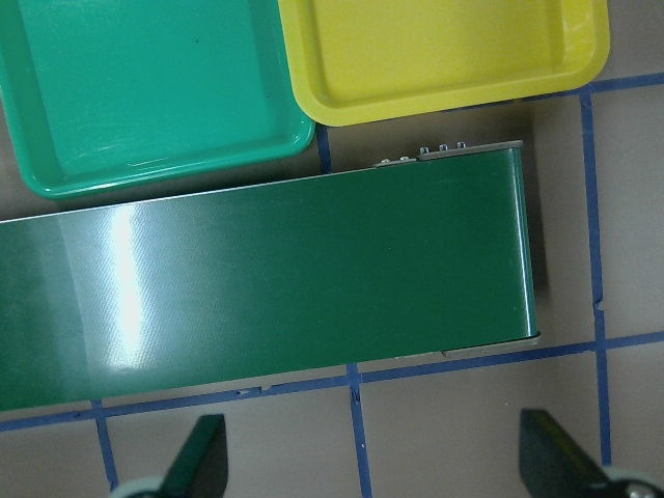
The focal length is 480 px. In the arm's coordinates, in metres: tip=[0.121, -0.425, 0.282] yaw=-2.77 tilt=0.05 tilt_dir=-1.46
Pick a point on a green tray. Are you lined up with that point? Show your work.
Green tray: pixel (135, 90)
Going straight down, the gripper lands at: (347, 304)
Gap right in the picture ≈ -0.178 m
Gap up in the picture ≈ 0.183 m
Picture right, in the arm's axes = (cos(yaw), sin(yaw)) = (cos(-2.77), sin(-2.77)) = (-0.932, -0.363)
Picture up, in the arm's axes = (-sin(yaw), cos(yaw)) = (0.363, -0.932)
Move = gap right · picture right + gap up · picture up = -0.178 · (-0.932, -0.363) + 0.183 · (0.363, -0.932) = (0.232, -0.106) m
Target = tip + move = (0.121, -0.425) + (0.232, -0.106) = (0.353, -0.531) m
Length of the move = √(0.232² + (-0.106)²) = 0.255 m
Lined up (within 0.02 m)? 0.255 ≥ 0.02, so no
